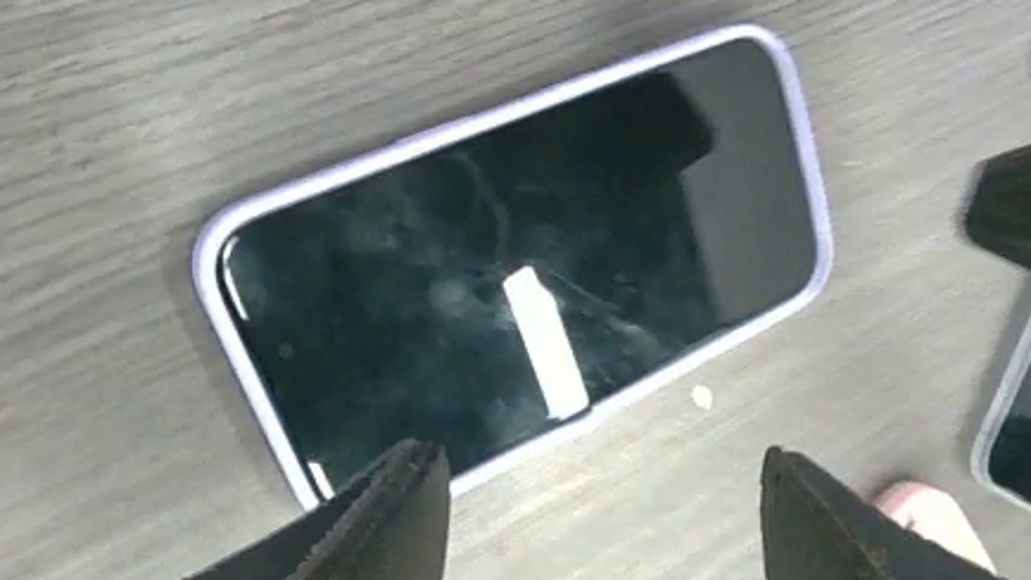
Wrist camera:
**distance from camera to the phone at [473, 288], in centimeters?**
Roughly 20.6cm from the viewpoint.

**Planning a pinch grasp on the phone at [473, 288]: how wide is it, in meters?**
About 0.077m across.

